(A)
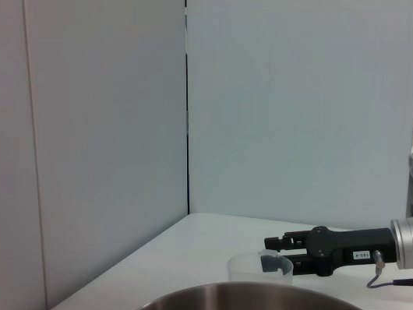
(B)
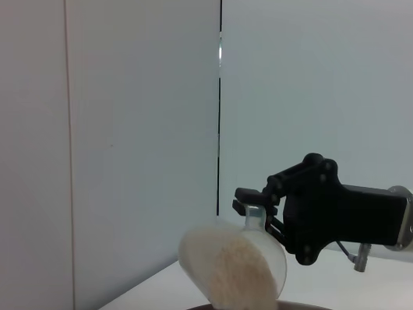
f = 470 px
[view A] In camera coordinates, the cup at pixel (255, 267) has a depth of 54.0 cm.
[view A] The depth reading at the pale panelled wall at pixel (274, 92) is 83.3 cm.
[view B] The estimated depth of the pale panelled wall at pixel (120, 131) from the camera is 64.0 cm.
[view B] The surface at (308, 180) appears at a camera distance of 40.5 cm.
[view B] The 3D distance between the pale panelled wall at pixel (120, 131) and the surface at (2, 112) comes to 18.6 cm.
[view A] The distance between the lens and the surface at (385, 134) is 78.5 cm.
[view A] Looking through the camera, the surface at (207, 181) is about 91.2 cm away.
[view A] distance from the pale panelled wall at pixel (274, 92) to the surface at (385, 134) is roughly 19.7 cm
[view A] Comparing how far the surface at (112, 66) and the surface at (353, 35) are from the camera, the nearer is the surface at (112, 66).
